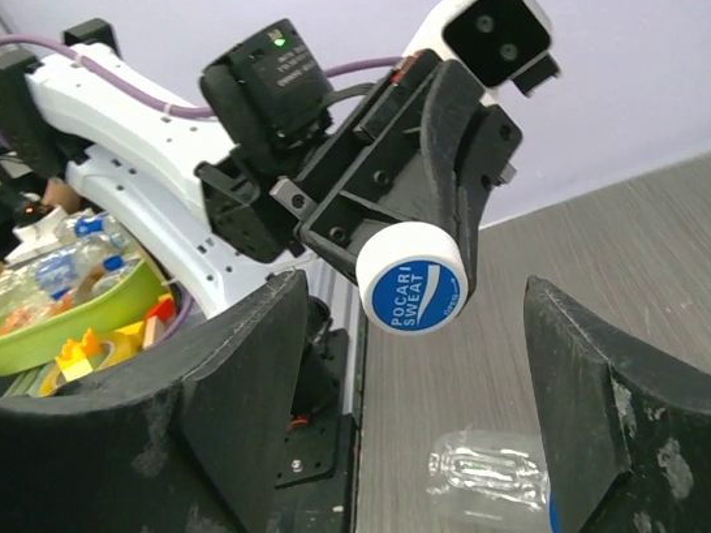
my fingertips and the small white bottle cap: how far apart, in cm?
0.3 cm

